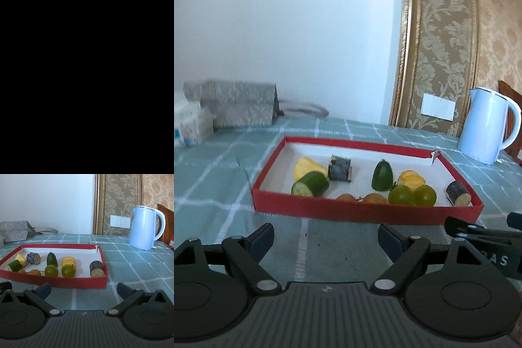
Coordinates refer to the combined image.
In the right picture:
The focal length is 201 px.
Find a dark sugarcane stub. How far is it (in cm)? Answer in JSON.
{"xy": [340, 169], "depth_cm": 28.6}
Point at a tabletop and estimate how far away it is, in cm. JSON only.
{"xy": [221, 203], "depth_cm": 23.5}
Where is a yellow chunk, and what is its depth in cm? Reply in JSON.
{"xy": [308, 167], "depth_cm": 28.3}
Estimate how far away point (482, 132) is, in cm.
47.0
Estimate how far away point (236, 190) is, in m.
0.264
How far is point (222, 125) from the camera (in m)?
0.482
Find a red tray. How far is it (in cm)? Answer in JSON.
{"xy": [365, 210], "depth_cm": 22.1}
